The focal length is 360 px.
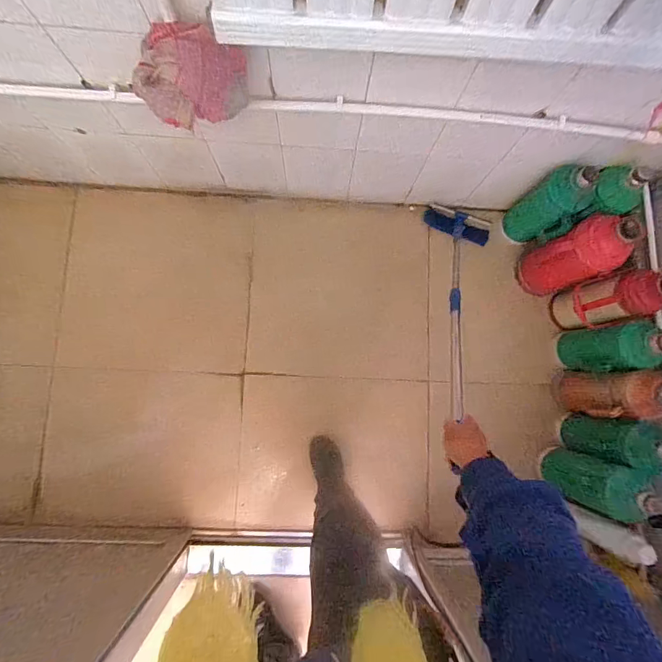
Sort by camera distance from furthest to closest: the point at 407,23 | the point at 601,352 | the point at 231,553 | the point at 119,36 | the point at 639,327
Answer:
the point at 231,553 → the point at 601,352 → the point at 639,327 → the point at 119,36 → the point at 407,23

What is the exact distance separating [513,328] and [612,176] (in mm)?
509

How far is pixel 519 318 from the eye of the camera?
4.026 feet

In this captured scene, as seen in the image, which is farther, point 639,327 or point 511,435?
point 511,435

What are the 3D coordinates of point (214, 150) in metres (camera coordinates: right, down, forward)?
(-0.349, -0.545, 1.090)

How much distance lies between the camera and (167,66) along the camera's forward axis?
63.1 centimetres

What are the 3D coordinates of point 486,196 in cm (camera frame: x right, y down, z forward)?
(51.3, -44.3, 119.3)

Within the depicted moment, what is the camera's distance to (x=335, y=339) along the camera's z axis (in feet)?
4.445

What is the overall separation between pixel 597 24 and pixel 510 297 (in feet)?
2.642

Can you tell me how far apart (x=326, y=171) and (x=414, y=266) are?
439mm

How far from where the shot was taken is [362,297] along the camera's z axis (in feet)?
4.411

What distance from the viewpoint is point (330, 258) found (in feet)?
4.324

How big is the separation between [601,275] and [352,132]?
81.2cm

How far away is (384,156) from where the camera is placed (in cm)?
114.7

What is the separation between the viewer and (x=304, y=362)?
52.60 inches

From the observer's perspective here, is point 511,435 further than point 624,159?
Yes

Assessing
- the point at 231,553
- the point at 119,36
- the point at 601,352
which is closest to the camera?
the point at 119,36

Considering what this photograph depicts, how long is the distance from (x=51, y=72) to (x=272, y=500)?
1.339 meters

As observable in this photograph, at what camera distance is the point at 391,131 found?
110.0 cm

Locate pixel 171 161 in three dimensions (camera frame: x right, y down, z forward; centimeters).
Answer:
(-49.3, -52.3, 112.0)

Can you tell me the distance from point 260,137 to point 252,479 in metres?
1.083

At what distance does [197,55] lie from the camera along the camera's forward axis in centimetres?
63.0

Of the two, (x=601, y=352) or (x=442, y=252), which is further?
(x=442, y=252)
